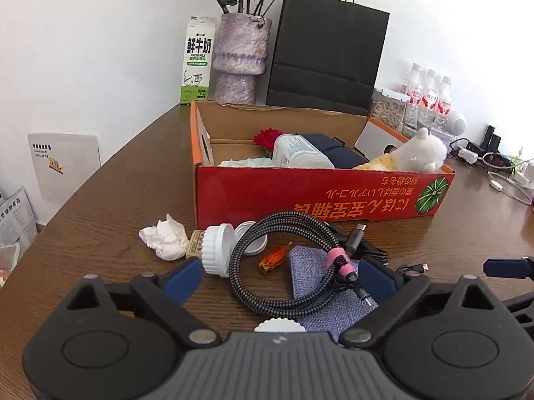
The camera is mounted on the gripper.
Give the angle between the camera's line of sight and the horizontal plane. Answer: around 33 deg
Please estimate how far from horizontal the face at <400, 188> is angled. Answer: around 87 deg
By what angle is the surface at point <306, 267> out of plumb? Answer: around 85 deg
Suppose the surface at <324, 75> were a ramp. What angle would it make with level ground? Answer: around 85 deg
